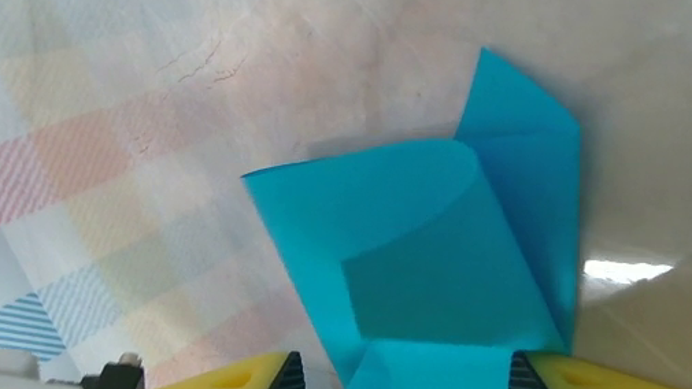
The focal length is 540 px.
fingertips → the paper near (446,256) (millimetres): 23
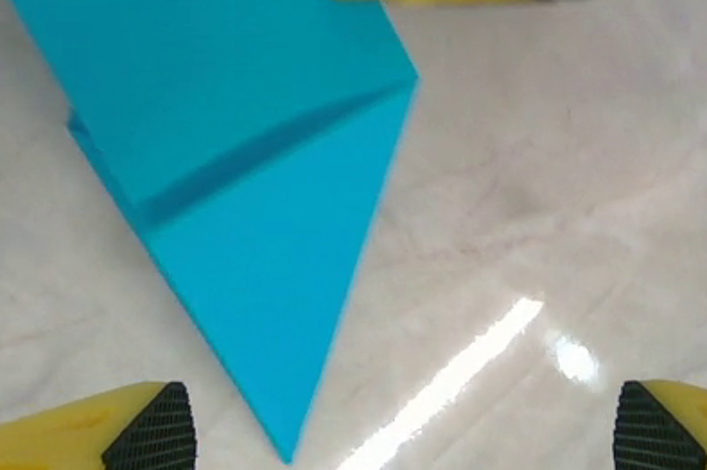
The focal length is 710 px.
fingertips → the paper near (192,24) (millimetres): 147
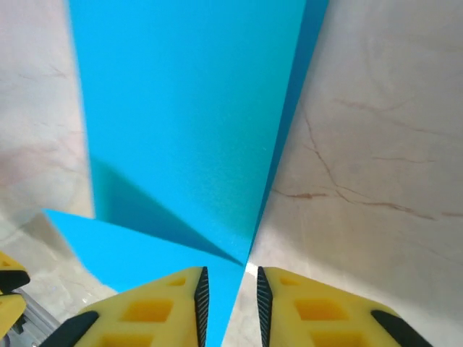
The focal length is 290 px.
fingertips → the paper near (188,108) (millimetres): 62
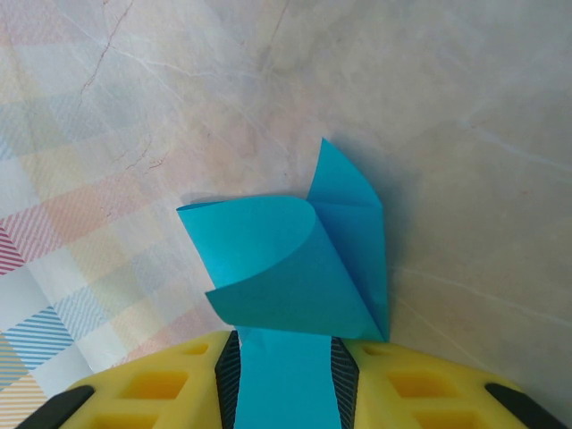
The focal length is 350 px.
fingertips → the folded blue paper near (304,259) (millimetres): 31
